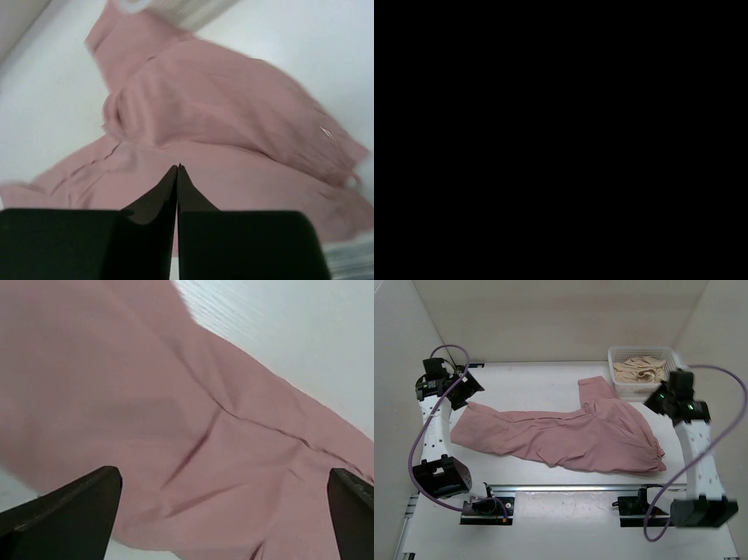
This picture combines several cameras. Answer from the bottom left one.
how far in front of the tool tip is the trousers at (126,409), along the approach
I need it in centimetres.
Answer:
16.8
Lateral offset, tool tip to the trousers at (126,409)? I need it in centimetres. Positive means right.
Answer:
-10.2
